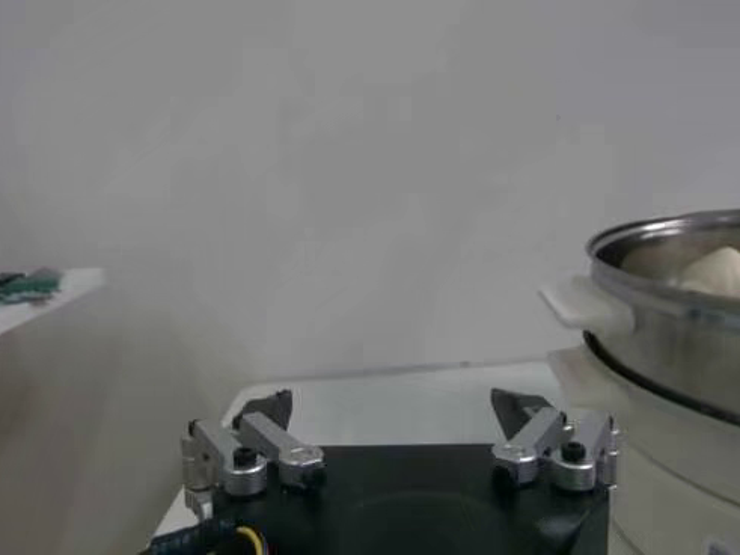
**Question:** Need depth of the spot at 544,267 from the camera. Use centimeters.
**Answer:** 66.9

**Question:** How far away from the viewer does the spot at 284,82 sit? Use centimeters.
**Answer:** 61.1

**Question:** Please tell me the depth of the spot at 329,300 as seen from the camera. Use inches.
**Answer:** 27.2

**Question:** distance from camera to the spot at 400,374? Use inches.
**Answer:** 27.5

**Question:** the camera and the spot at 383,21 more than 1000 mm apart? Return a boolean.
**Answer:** False

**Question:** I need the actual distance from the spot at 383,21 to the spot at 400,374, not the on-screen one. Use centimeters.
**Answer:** 45.2

